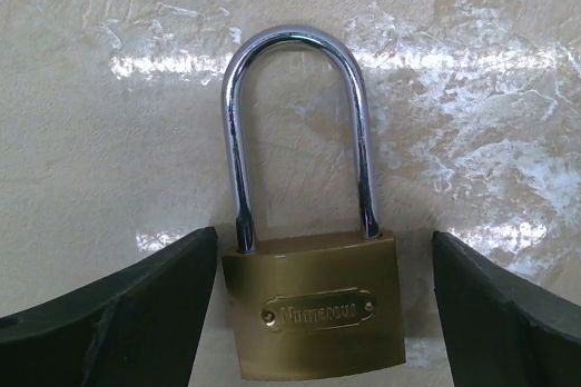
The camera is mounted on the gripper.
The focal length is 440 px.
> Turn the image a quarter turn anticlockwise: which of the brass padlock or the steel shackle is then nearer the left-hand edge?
The steel shackle.
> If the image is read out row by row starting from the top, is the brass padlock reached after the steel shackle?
Yes.
